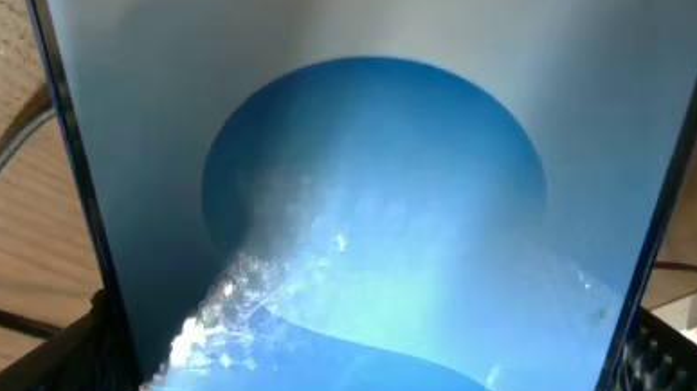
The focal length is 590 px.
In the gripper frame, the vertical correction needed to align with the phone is 0.056 metres up.
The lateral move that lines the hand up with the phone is 0.002 metres right.
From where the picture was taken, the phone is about 0.064 metres away.
